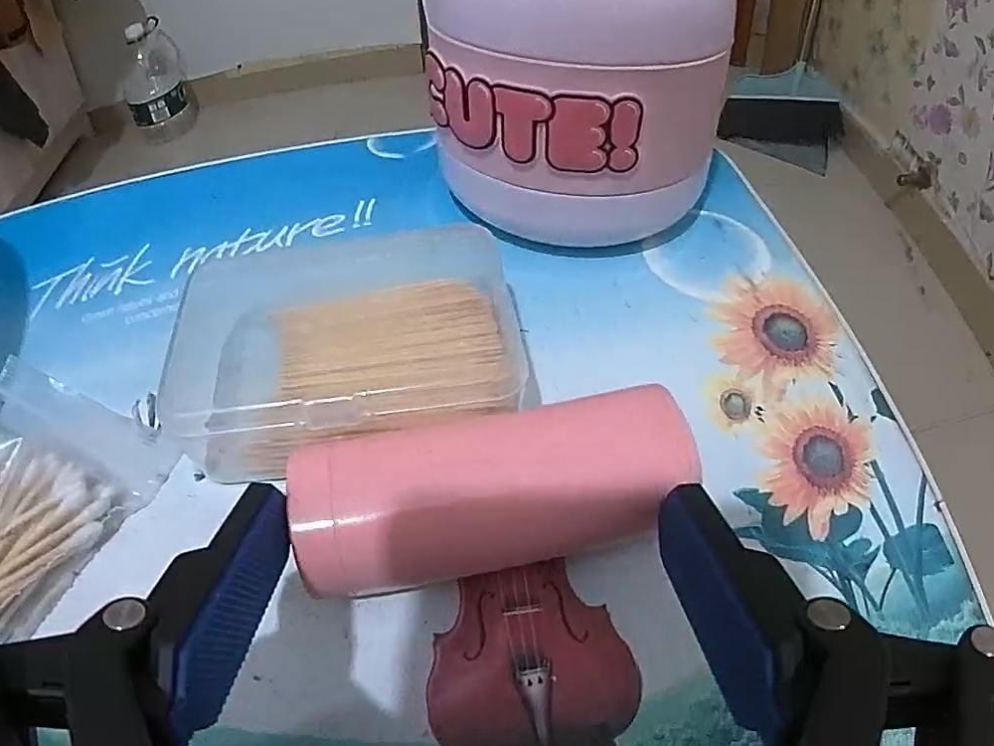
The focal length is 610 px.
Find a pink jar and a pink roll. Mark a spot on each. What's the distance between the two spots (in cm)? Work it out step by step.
Pink jar: at (579, 10), depth ≈ 14.4 cm
Pink roll: at (430, 504), depth ≈ 11.5 cm
Gap across the image ≈ 12.4 cm
Depth gap = 14.4 - 11.5 = 2.9 cm
Total distance = √(gap across the image² + depth gap²) = √(12.4² + 2.9²) = 12.7 cm
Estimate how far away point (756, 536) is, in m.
0.14
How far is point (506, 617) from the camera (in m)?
0.13
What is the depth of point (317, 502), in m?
0.11
